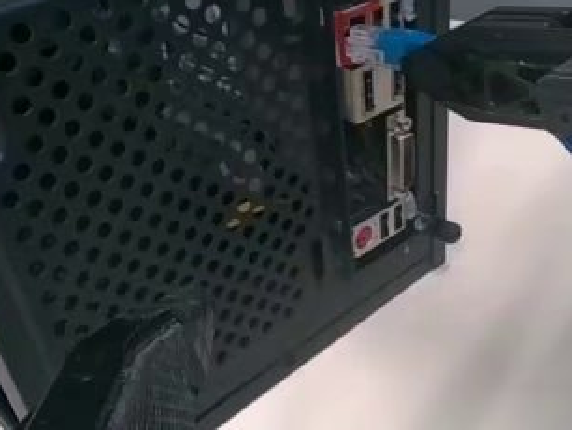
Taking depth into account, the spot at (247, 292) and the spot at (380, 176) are 6.8 centimeters apart.
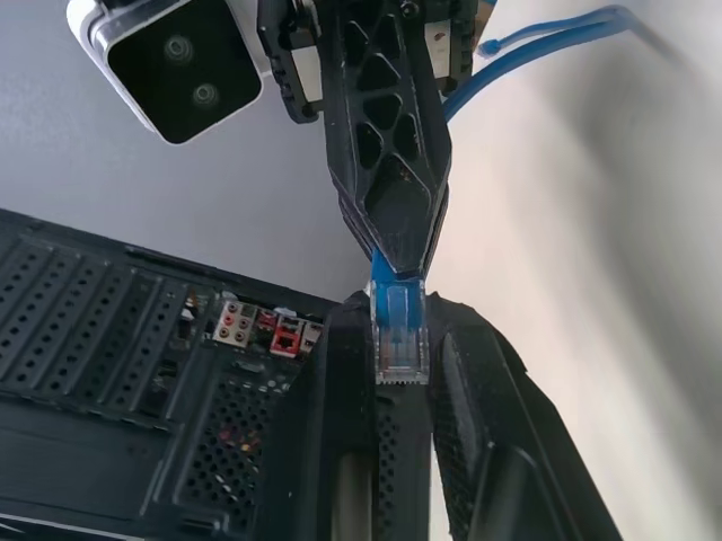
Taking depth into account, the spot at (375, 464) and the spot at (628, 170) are 20.4 centimeters apart.
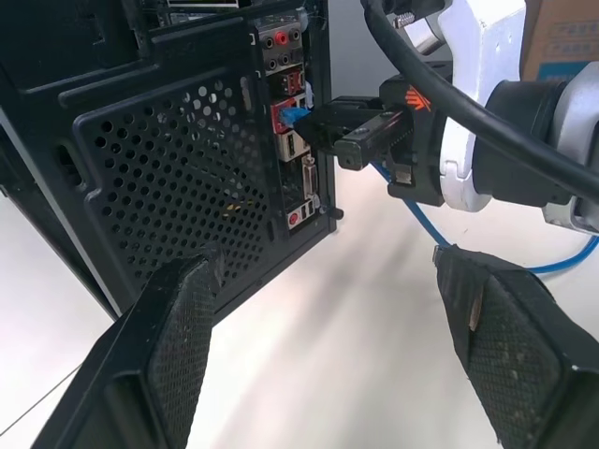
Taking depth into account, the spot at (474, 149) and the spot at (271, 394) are 17.3 centimeters apart.
